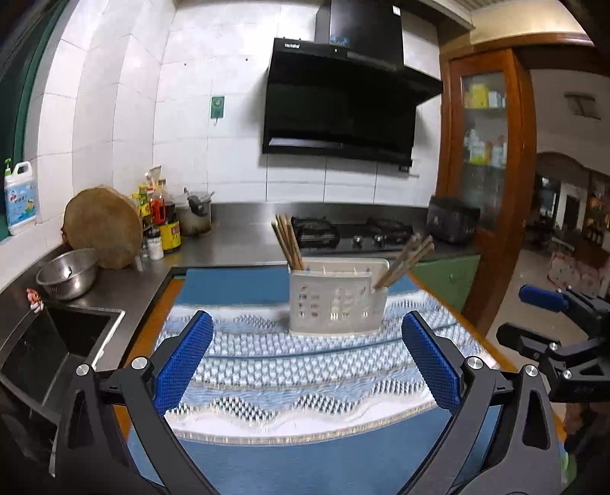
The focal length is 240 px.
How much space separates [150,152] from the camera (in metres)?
0.975

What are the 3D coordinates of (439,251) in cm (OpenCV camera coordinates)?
(66.1, 2.3, 104.3)

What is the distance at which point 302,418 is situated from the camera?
27.6cm

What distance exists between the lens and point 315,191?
1.317 metres

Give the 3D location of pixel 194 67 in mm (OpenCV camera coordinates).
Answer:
(-619, -985, 895)

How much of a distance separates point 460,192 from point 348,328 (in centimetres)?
141.0

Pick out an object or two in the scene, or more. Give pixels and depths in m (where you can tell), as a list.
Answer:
- chopsticks (290, 244)
- holder (336, 301): 0.423 m

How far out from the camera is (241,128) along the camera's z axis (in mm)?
1099

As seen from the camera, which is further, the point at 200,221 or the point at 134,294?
the point at 200,221

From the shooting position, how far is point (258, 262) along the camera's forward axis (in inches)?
32.22

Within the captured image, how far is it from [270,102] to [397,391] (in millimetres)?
1229

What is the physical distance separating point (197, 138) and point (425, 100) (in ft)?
4.266

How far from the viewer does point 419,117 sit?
1273 millimetres

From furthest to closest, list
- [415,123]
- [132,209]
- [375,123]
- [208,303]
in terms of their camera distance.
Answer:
1. [415,123]
2. [375,123]
3. [132,209]
4. [208,303]

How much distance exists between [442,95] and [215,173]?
5.305ft

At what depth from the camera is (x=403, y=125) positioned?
118.9cm

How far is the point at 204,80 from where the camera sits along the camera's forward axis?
0.945 metres

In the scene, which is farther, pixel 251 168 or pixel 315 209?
pixel 315 209
